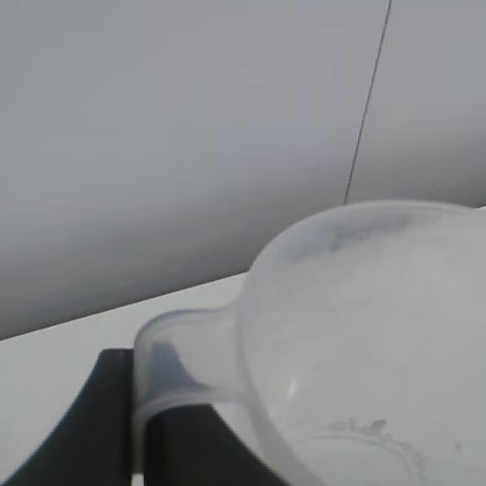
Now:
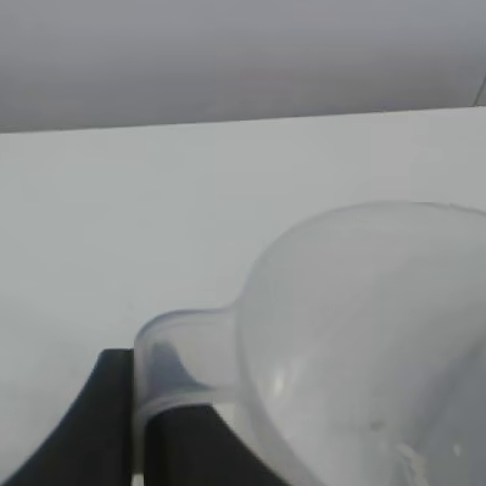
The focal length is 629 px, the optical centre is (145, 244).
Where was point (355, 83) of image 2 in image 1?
[214, 216]
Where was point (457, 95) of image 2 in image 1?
[315, 203]
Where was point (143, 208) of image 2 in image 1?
[4, 442]
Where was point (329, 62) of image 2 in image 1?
[184, 206]
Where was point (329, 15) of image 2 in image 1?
[173, 171]
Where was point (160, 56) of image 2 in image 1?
[14, 239]
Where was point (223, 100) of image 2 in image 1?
[88, 258]
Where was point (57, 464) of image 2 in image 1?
on the gripper
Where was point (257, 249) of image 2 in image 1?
hidden
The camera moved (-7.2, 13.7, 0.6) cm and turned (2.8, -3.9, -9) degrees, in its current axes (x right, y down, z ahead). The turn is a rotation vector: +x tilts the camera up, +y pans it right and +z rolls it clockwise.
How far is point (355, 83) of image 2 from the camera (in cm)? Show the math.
In image 1: (214, 216)
Lens distortion: small
Without the rotation = (214, 216) rotated by (-2.8, 3.9, 9) degrees = (259, 261)
Parallax in y = 261 - 83 = 178 px
Pixels from centre = 261 - 244 = 17 px
Depth = (focal length × move down - pixels from centre × move ahead) / parallax = (629 × 13.7 - 17 × 0.6) / 178 = (8617.3 - 10.2) / 178 = 8607.1 / 178 = 48.4 cm
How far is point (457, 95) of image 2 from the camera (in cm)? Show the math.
In image 1: (315, 203)
Lens distortion: small
Without the rotation = (315, 203) rotated by (-2.8, 3.9, 9) degrees = (364, 264)
Parallax in y = 264 - 95 = 169 px
Pixels from centre = 264 - 244 = 20 px
Depth = (focal length × move down - pixels from centre × move ahead) / parallax = (629 × 13.7 - 20 × 0.6) / 169 = (8617.3 - 12) / 169 = 8605.3 / 169 = 50.9 cm
